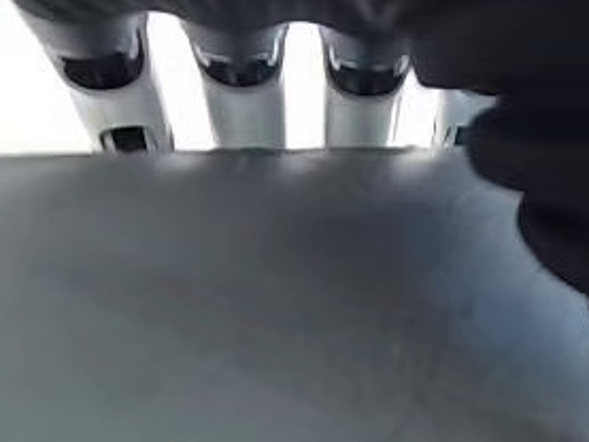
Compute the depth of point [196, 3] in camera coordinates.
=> That's 7.6 cm.
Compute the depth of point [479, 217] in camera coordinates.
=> That's 9.2 cm.
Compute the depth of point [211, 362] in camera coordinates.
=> That's 7.8 cm.
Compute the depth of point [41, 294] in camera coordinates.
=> That's 8.1 cm.
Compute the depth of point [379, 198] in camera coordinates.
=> That's 9.2 cm.
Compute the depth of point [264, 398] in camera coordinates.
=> That's 7.6 cm.
